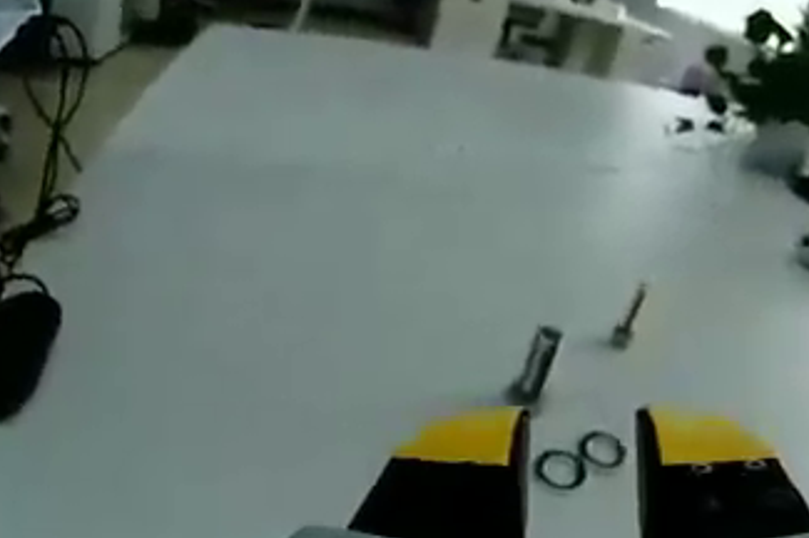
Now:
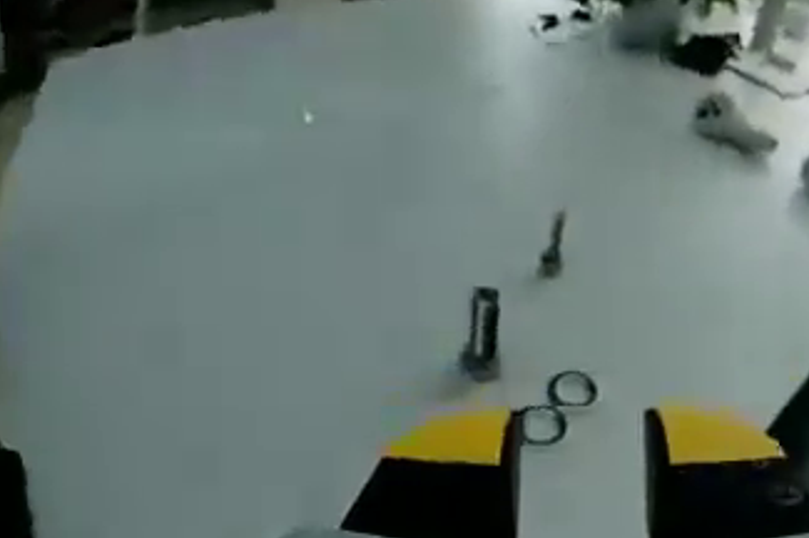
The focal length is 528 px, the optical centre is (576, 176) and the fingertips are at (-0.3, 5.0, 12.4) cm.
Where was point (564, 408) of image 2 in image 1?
[589, 462]
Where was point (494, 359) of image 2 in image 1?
[539, 397]
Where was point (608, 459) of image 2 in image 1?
[617, 511]
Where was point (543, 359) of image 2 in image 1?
[586, 416]
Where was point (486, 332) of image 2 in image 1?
[539, 369]
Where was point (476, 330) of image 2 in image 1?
[530, 365]
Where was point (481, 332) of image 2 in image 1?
[534, 369]
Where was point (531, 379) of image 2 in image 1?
[568, 428]
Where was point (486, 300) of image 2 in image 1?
[547, 338]
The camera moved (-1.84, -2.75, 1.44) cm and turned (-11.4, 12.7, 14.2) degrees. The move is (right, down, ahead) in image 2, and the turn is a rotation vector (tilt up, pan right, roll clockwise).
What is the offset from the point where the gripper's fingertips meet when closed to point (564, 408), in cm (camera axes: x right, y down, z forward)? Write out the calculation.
Same point in image 1: (589, 462)
Lens distortion: too large to triangulate
Depth ≈ 33.0 cm
Right of the camera ≈ -0.8 cm
Down from the camera ≈ 15.6 cm
Offset = (right, down, depth) - fingertips = (-0.8, 15.6, 33.0) - (-0.3, 5.0, 12.4) = (-0.5, 10.6, 20.6) cm
Between the fingers? no
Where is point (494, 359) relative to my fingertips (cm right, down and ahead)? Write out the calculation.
Same point in image 1: (539, 397)
Lens distortion: too large to triangulate
Depth ≈ 35.0 cm
Right of the camera ≈ -5.7 cm
Down from the camera ≈ 12.8 cm
Offset = (right, down, depth) - fingertips = (-5.7, 12.8, 35.0) - (-0.3, 5.0, 12.4) = (-5.4, 7.8, 22.6) cm
Between the fingers? no
